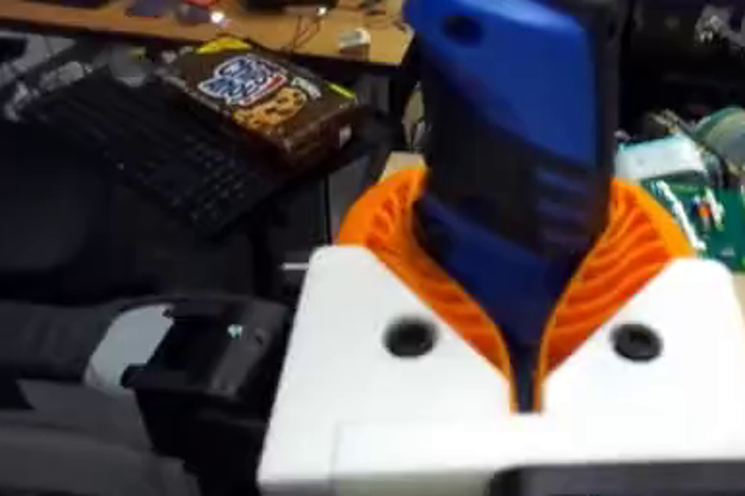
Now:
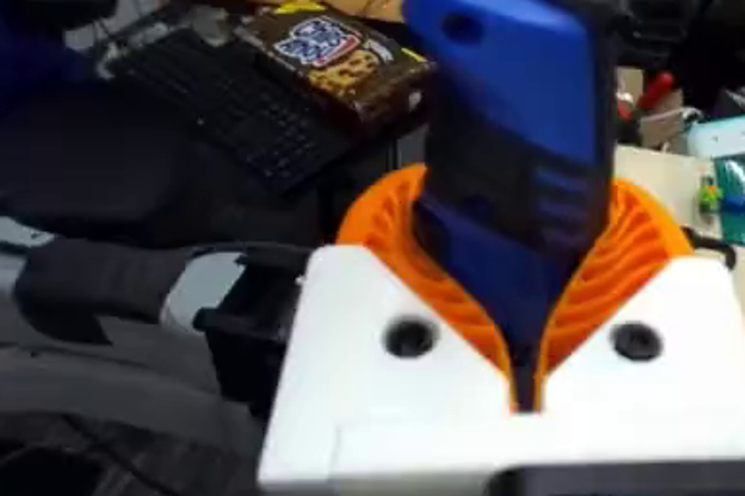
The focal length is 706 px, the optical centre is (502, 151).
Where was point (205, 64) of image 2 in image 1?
[124, 106]
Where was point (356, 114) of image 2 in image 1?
[284, 153]
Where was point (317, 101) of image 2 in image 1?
[244, 140]
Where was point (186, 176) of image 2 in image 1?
[107, 221]
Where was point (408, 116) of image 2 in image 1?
[340, 151]
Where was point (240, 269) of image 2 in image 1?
[169, 322]
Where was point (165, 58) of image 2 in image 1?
[80, 101]
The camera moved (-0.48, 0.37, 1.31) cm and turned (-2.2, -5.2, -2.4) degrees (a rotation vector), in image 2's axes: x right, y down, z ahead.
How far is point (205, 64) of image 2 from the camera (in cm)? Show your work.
In image 1: (124, 106)
Lens distortion: small
Corrected for the turn = (124, 106) rotated by (2.2, 5.2, 2.4) degrees = (204, 67)
Parallax in y = 67 - 64 = 3 px, too small to triangulate
Estimated depth ~ 102.5 cm
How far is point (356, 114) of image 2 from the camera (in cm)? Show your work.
In image 1: (284, 153)
Lens distortion: small
Corrected for the turn = (284, 153) rotated by (2.2, 5.2, 2.4) degrees = (353, 119)
Parallax in y = 119 - 114 = 5 px, too small to triangulate
Estimated depth ~ 86.9 cm
